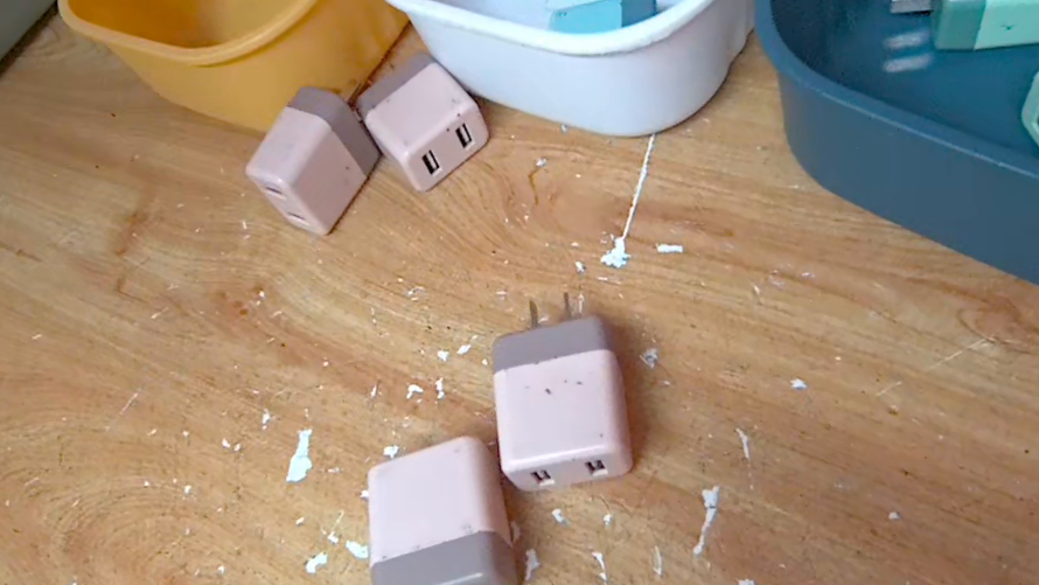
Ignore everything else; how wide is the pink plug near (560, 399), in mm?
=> 42 mm
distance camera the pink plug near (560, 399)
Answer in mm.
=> 253 mm
